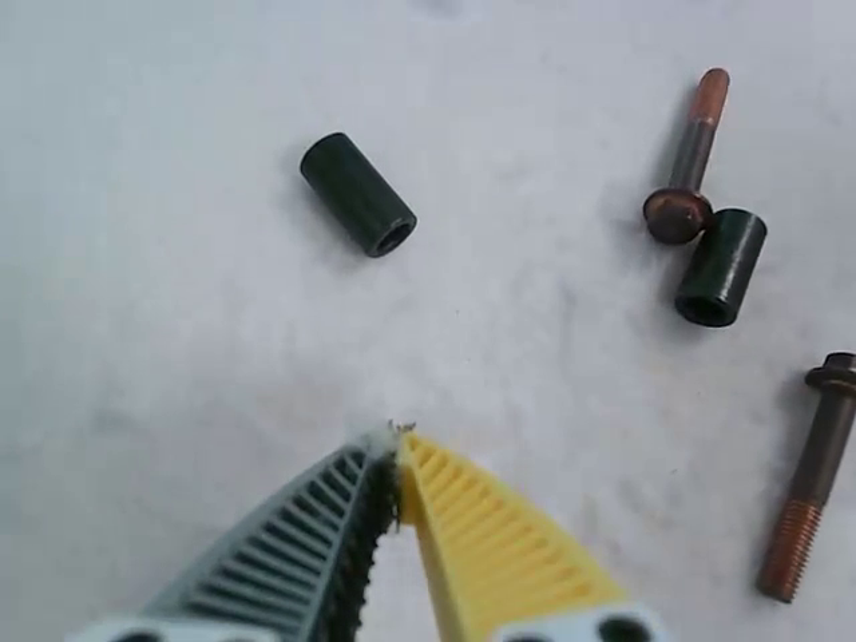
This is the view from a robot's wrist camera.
Edge to edge, the loose black sleeve located at (x=357, y=194) spans 0.7 in.
Lengthwise, the loose black sleeve located at (x=357, y=194) comes in at around 1.5 in.
Out of the loose black sleeve located at (x=357, y=194) and the bolt located at (x=694, y=149), the one further from the camera is the bolt.
